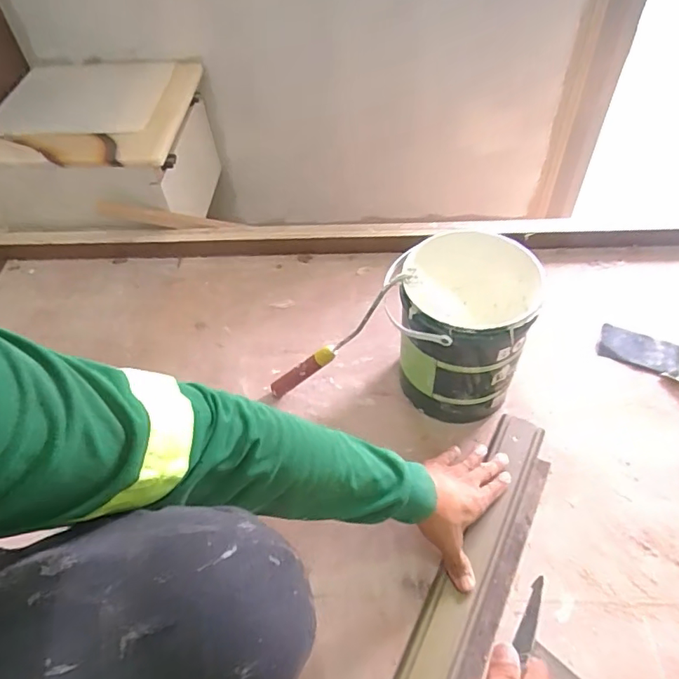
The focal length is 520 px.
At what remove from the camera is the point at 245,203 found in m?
1.40

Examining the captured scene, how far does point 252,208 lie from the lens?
1418mm

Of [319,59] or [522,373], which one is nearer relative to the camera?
[522,373]

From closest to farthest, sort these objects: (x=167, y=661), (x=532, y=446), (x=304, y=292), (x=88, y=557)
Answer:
(x=167, y=661) < (x=88, y=557) < (x=532, y=446) < (x=304, y=292)

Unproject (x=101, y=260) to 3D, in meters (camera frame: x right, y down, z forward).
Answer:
(-0.457, -0.151, 1.005)

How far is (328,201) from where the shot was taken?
1.39 m

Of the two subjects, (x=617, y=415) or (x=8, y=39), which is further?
(x=8, y=39)

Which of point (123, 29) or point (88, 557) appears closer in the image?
point (88, 557)

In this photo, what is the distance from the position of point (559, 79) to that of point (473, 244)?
644 mm

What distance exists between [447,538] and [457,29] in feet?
2.90

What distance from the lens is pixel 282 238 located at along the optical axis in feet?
3.15

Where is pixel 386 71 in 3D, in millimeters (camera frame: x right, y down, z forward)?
(95, -536, 1046)

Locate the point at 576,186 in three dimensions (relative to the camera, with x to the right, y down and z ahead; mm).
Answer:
(565, -364, 1248)

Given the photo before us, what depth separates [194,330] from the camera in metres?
0.90

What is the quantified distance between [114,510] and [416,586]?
404mm

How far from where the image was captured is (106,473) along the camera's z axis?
29.9cm

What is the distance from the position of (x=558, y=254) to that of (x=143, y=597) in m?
0.86

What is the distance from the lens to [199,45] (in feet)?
3.58

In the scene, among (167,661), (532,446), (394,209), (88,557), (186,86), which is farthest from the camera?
(394,209)

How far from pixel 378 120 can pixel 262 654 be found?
3.684 feet

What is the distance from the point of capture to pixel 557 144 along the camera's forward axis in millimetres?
1165

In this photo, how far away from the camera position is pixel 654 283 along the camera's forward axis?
85.5 cm

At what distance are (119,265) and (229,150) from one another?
46.0cm
